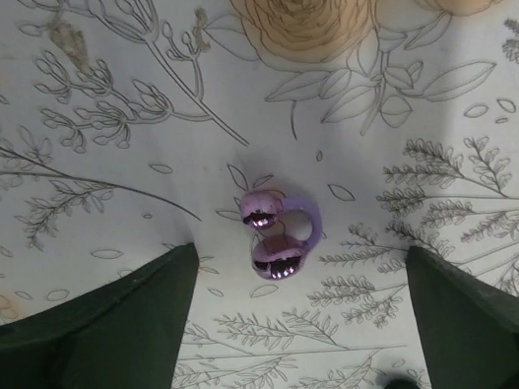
Quick one: fingertip distance to the small purple trinket located at (278, 238)?

Close to 0.013 m.

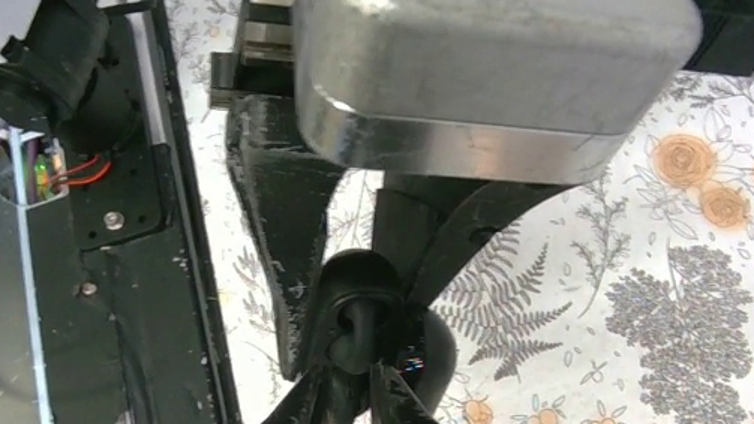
Quick one: fingertip distance to the small black earbud located at (360, 330)?

Close to 0.028 m.

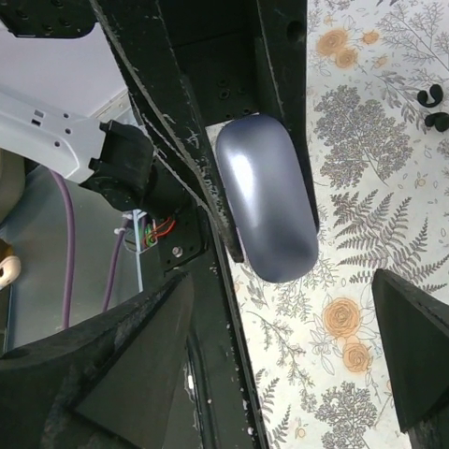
Quick one: fingertip distance to the case?

Close to 0.034 m.

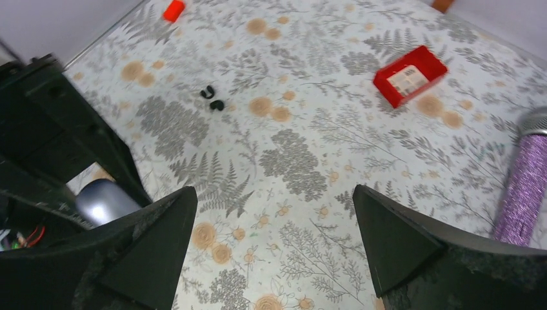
Quick one: fingertip distance to the red tray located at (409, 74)?

Close to 0.441 m.

